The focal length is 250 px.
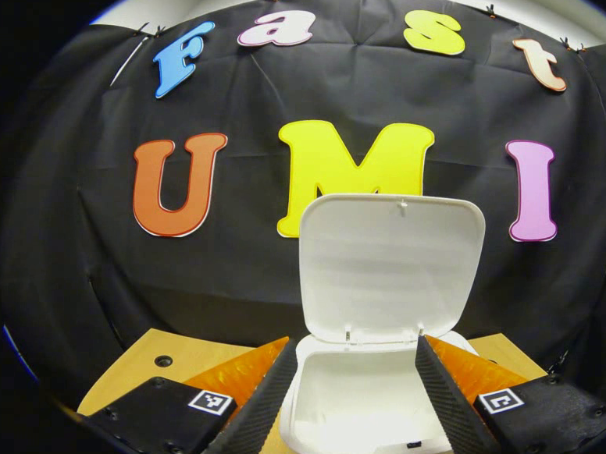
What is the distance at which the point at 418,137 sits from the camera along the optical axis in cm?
47.7

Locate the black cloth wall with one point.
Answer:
[59, 210]

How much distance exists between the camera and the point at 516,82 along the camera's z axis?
38.6 cm

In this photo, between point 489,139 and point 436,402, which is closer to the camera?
point 436,402

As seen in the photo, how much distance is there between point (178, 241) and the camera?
0.551 metres

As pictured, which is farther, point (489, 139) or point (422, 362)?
point (489, 139)

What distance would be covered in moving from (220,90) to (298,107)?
0.740ft

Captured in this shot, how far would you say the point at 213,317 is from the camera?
558mm

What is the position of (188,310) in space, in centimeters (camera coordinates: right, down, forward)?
(-30.6, 23.0, 56.3)

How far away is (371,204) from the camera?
0.207 meters

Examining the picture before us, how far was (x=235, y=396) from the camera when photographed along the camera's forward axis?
0.077 meters

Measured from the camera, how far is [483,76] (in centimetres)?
42.4

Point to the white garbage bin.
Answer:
(364, 413)

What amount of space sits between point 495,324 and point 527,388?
64.8 centimetres

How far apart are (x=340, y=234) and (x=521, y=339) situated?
733 millimetres

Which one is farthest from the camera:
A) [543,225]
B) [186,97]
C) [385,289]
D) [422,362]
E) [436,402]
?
[186,97]

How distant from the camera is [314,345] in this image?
9.88 inches

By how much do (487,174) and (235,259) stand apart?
0.622 metres

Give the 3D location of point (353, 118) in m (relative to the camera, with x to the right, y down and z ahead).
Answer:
(0.097, -0.271, 0.494)
